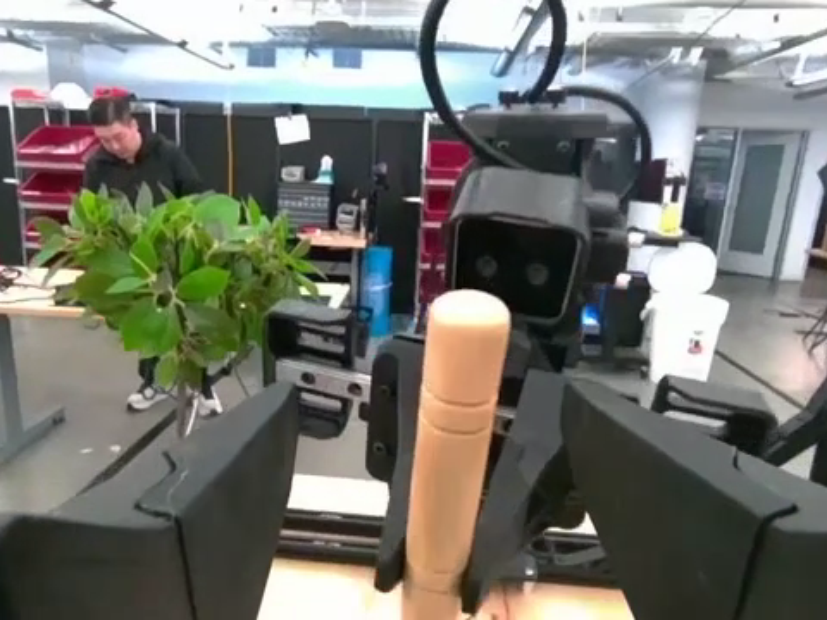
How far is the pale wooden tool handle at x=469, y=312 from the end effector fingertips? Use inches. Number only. 0.8
